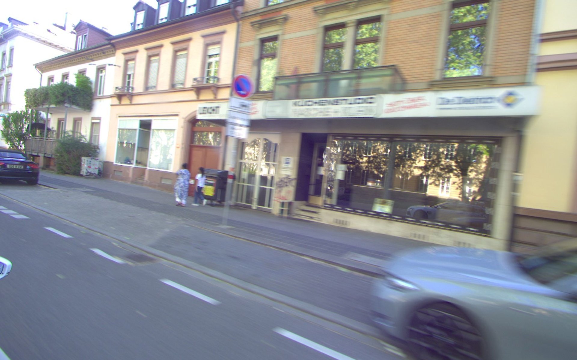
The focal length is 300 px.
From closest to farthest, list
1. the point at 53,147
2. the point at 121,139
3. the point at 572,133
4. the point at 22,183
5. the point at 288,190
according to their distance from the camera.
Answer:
1. the point at 572,133
2. the point at 288,190
3. the point at 22,183
4. the point at 121,139
5. the point at 53,147

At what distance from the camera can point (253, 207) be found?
1270 cm

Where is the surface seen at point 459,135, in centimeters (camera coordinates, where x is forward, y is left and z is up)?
(838, -479, 143)

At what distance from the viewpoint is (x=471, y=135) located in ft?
27.1

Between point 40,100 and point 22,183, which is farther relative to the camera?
point 40,100

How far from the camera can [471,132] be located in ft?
27.1

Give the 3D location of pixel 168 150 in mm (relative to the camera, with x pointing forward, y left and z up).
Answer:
(15534, 6359, 1922)

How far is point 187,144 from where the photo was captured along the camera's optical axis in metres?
14.9

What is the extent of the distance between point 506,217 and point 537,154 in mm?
1696

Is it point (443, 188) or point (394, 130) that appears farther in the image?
point (443, 188)

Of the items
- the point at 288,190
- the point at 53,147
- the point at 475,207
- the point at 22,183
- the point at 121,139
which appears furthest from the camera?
the point at 53,147

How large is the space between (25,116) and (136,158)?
12627mm

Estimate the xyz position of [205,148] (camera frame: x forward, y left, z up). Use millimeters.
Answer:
(14346, 4083, 1860)

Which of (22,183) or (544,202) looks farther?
(22,183)

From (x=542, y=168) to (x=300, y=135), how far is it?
7169 millimetres

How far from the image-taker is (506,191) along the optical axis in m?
7.81

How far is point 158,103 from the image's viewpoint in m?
15.9

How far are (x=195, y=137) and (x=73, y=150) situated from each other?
858cm

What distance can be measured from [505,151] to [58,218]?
11737 millimetres

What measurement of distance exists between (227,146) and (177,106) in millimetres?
4191

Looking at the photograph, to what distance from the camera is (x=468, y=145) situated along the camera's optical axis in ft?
29.7

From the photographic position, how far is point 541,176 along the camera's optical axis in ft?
24.5

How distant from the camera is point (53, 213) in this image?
7788mm
